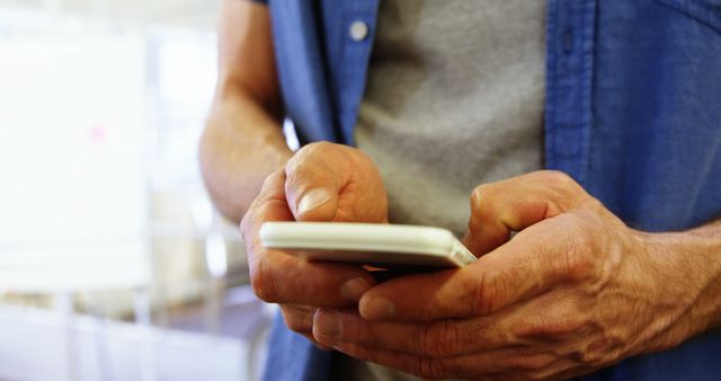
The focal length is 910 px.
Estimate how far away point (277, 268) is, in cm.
60.4
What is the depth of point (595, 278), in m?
0.633
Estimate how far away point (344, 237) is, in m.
0.526
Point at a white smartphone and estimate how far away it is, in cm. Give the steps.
Location: (368, 242)
Endpoints: (260, 233), (474, 256)
Apparent size = √((474 − 260)² + (256 − 233)²) = 215 px
Actual size ≈ 12.5 cm
Depth = focal length × actual size ÷ apparent size = 910 × 12.5 ÷ 215 = 52.9 cm
